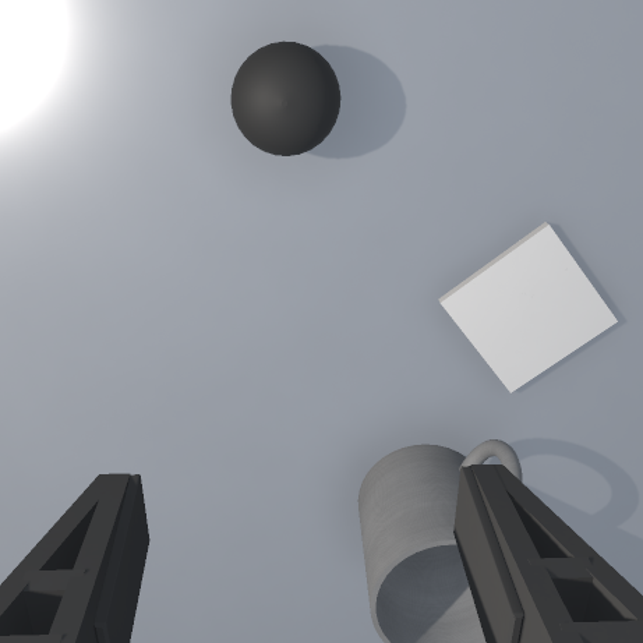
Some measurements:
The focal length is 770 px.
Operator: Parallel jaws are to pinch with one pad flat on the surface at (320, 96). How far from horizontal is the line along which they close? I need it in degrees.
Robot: 50
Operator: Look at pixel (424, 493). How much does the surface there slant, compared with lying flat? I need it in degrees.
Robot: 90
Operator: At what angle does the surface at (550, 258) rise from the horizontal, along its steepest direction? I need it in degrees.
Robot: 0
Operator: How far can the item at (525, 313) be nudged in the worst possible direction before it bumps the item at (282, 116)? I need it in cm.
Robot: 12.1
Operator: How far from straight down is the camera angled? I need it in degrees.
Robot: 20
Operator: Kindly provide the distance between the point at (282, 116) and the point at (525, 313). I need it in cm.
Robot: 19.1
